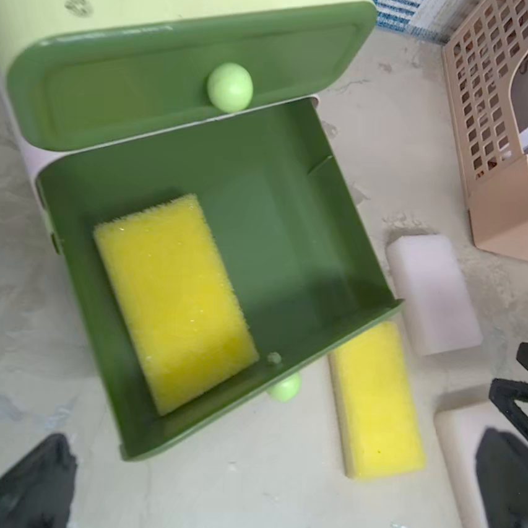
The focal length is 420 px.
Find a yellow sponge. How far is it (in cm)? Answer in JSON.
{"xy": [172, 285], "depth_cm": 25.9}
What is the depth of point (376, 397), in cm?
35.8
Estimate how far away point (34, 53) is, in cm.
15.0
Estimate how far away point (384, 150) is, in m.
0.51
